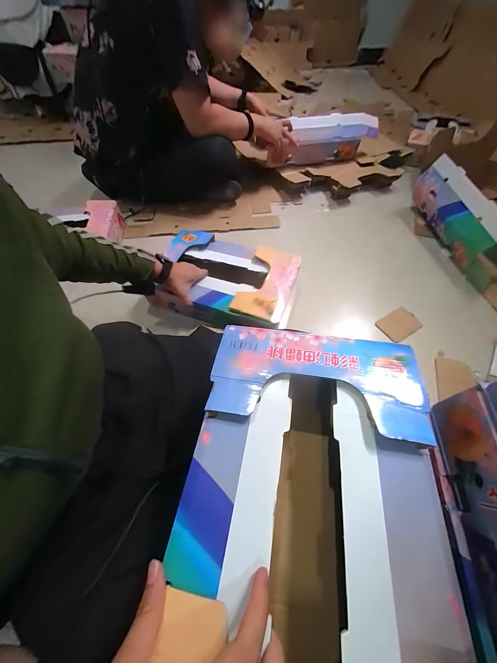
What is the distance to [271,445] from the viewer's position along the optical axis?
0.844 ft

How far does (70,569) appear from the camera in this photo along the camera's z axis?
27.0 cm

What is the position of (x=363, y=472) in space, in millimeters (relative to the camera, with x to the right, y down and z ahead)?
(114, 141, 240)

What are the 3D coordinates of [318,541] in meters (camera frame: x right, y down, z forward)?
(0.082, 0.247, 0.284)

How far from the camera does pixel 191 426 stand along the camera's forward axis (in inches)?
14.70

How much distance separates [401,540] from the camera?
0.703ft

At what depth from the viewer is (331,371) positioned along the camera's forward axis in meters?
0.292

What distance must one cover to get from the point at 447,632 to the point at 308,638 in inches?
4.90

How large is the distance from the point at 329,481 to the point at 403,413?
13.8 cm

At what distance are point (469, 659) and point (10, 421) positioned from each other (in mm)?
385

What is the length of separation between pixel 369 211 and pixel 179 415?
104.4 centimetres

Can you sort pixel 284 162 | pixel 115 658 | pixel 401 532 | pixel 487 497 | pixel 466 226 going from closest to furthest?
pixel 115 658
pixel 401 532
pixel 487 497
pixel 466 226
pixel 284 162

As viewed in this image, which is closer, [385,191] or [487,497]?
[487,497]

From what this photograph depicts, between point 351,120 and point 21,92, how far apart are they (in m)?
1.760

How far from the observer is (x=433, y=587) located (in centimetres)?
19.6

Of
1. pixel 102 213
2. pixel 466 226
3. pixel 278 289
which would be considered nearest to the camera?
pixel 278 289

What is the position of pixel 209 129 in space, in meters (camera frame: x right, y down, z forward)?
(-0.127, -0.652, 0.776)

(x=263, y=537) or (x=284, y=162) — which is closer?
(x=263, y=537)

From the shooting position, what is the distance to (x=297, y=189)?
100.7cm

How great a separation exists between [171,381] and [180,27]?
84.4cm

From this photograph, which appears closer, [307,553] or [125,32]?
[307,553]

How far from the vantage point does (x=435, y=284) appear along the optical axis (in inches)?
31.86

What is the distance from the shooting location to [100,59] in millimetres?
708
